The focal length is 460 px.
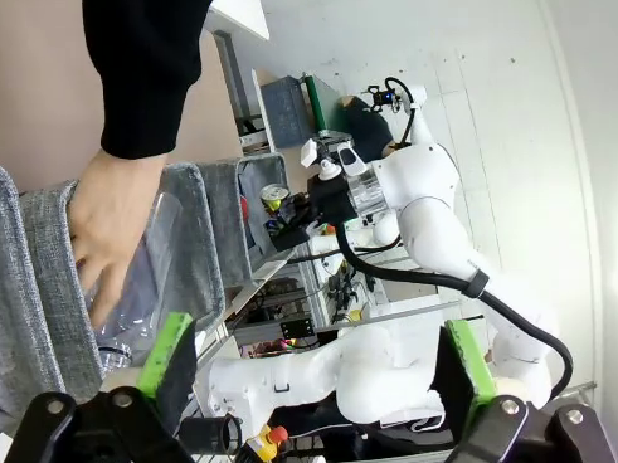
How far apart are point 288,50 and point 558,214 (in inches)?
100.98

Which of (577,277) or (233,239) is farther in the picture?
(577,277)

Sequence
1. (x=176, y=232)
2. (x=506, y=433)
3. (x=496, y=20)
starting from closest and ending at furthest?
(x=506, y=433)
(x=176, y=232)
(x=496, y=20)

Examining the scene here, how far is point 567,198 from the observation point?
3358 millimetres

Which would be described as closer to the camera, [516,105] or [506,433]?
[506,433]

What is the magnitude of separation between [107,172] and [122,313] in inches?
12.13

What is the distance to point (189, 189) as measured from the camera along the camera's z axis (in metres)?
0.72

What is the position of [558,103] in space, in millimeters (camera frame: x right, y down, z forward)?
(2043, -1015, 3243)

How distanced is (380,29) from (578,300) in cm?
282.1

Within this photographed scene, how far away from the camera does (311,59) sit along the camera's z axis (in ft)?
11.29

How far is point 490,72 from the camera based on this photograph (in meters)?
3.28

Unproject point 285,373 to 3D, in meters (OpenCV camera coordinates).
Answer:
(-0.053, 0.333, 1.038)

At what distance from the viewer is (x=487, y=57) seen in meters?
3.26

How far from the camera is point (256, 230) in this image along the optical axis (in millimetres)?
1078

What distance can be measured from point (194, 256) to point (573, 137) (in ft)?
11.64

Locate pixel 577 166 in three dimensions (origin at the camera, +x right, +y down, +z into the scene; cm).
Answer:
(222.3, -51.5, 330.7)

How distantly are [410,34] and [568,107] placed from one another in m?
1.42

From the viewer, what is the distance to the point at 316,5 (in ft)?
10.95

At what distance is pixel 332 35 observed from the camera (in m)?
3.37

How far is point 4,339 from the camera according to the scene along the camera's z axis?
1.114 feet

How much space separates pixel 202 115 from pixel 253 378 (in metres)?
0.64

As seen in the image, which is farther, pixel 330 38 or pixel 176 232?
pixel 330 38

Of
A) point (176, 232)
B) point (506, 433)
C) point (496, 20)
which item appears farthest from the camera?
point (496, 20)
